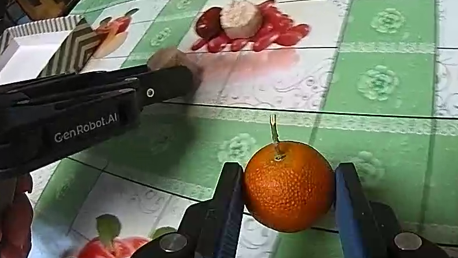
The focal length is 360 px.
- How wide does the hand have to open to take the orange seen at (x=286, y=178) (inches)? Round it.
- 1 in
